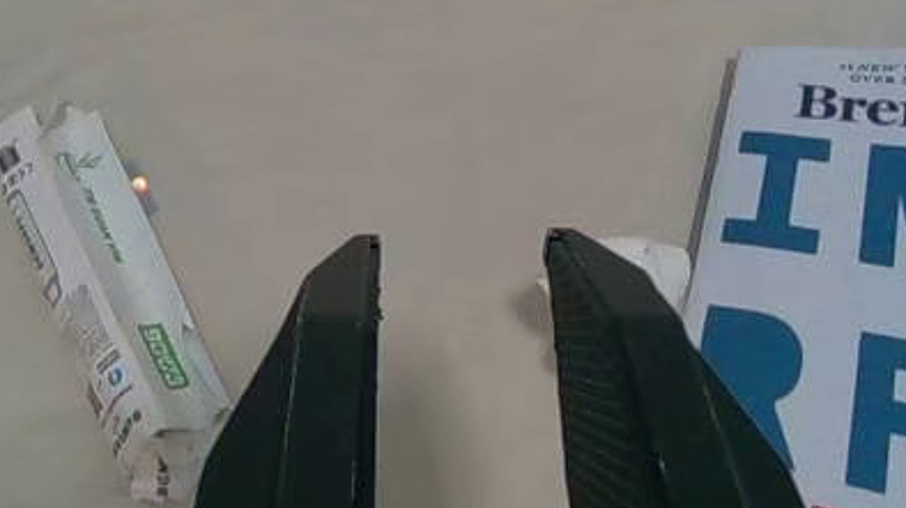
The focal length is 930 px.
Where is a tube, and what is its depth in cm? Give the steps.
Position in the image: (104, 290)
Edges: (59, 321), (173, 272)
Span in pixels = √((173 − 59)² + (321 − 272)²) = 124 px
Physical span ≈ 3.7 cm
Distance = focal length × physical span ÷ span in pixels = 930 × 3.7 ÷ 124 = 27.8 cm
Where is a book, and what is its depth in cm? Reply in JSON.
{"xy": [895, 364], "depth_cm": 22.2}
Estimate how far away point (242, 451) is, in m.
0.074
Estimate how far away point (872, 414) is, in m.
0.218
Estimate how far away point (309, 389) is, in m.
0.078
